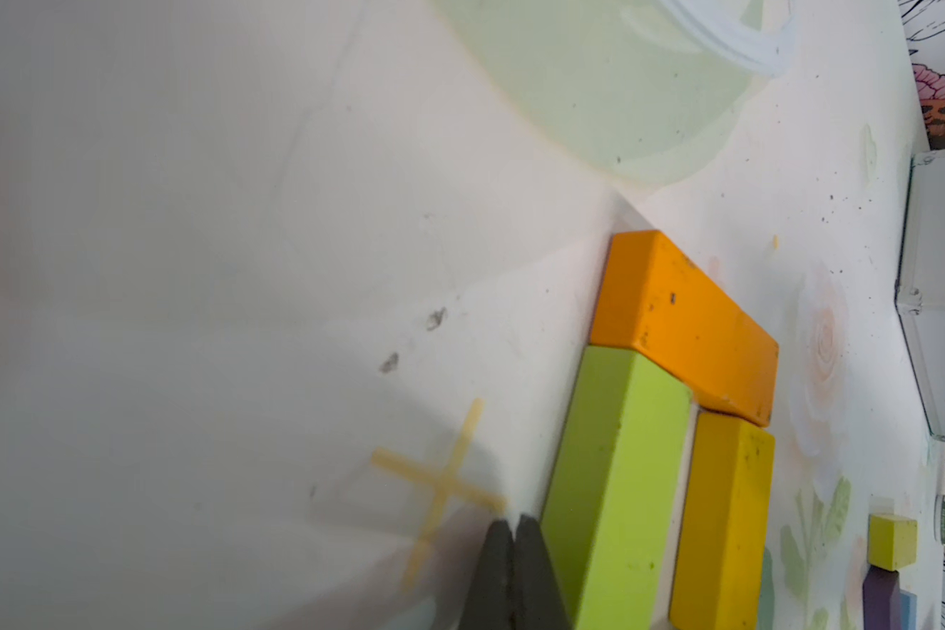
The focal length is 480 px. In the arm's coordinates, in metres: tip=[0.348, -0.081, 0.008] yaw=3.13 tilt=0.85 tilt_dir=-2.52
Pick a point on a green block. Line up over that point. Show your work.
Green block: at (613, 500)
Where the gripper would land: (503, 539)
Gap right in the image: about 0.020 m
Gap up in the image: about 0.006 m
Image right, in the arm's axes = (cos(yaw), sin(yaw)) = (cos(3.13), sin(3.13)) = (-1.000, 0.012)
Image up, in the arm's axes = (-sin(yaw), cos(yaw)) = (-0.012, -1.000)
Move = gap right * image right + gap up * image up = 0.020 * (-1.000, 0.012) + 0.006 * (-0.012, -1.000) = (-0.020, -0.006) m
Target = tip + move = (0.348, -0.081) + (-0.020, -0.006) = (0.328, -0.087) m
Distance to move = sqrt((-0.020)^2 + (-0.006)^2) = 0.021 m
Already lined up (within 0.02 m)? 0.021 >= 0.02, so no
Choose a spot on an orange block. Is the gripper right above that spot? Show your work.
Orange block: at (682, 323)
Where the gripper would land: (503, 539)
Gap right in the image: about 0.050 m
Gap up in the image: about 0.040 m
Image right, in the arm's axes = (cos(yaw), sin(yaw)) = (cos(3.13), sin(3.13)) = (-1.000, 0.012)
Image up, in the arm's axes = (-sin(yaw), cos(yaw)) = (-0.012, -1.000)
Move = gap right * image right + gap up * image up = 0.050 * (-1.000, 0.012) + 0.040 * (-0.012, -1.000) = (-0.050, -0.039) m
Target = tip + move = (0.348, -0.081) + (-0.050, -0.039) = (0.298, -0.120) m
Distance to move = sqrt((-0.050)^2 + (-0.039)^2) = 0.063 m
Lined up (within 0.02 m)? 0.063 >= 0.02, so no
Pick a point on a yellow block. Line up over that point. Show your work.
Yellow block: at (722, 529)
Where the gripper would land: (503, 539)
Gap right in the image: about 0.074 m
Gap up in the image: about -0.019 m, after correcting for the viewing angle (in raw pixels, the point is above the landing spot)
Image right, in the arm's axes = (cos(yaw), sin(yaw)) = (cos(3.13), sin(3.13)) = (-1.000, 0.012)
Image up, in the arm's axes = (-sin(yaw), cos(yaw)) = (-0.012, -1.000)
Move = gap right * image right + gap up * image up = 0.074 * (-1.000, 0.012) + (-0.019) * (-0.012, -1.000) = (-0.074, 0.020) m
Target = tip + move = (0.348, -0.081) + (-0.074, 0.020) = (0.274, -0.061) m
Distance to move = sqrt((-0.074)^2 + 0.020^2) = 0.077 m
Already lined up (within 0.02 m)? 0.077 >= 0.02, so no
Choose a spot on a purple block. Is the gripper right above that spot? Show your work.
Purple block: at (884, 626)
Where the gripper would land: (503, 539)
Gap right in the image: about 0.304 m
Gap up in the image: about -0.156 m
Image right, in the arm's axes = (cos(yaw), sin(yaw)) = (cos(3.13), sin(3.13)) = (-1.000, 0.012)
Image up, in the arm's axes = (-sin(yaw), cos(yaw)) = (-0.012, -1.000)
Move = gap right * image right + gap up * image up = 0.304 * (-1.000, 0.012) + (-0.156) * (-0.012, -1.000) = (-0.302, 0.160) m
Target = tip + move = (0.348, -0.081) + (-0.302, 0.160) = (0.046, 0.079) m
Distance to move = sqrt((-0.302)^2 + 0.160^2) = 0.342 m
Lined up (within 0.02 m)? 0.342 >= 0.02, so no
